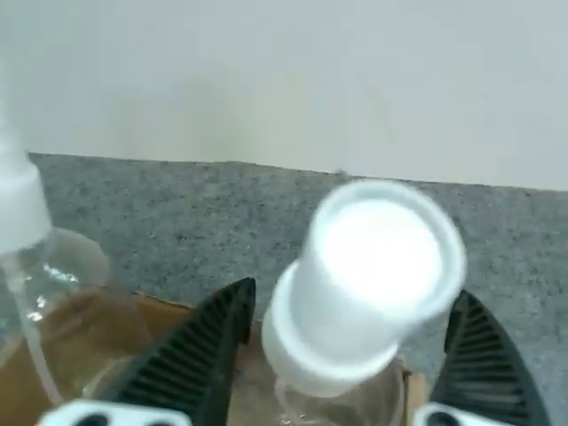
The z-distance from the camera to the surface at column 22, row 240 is 3.8 inches.
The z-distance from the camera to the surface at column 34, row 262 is 4.1 inches.
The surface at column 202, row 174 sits 11.1 inches from the camera.
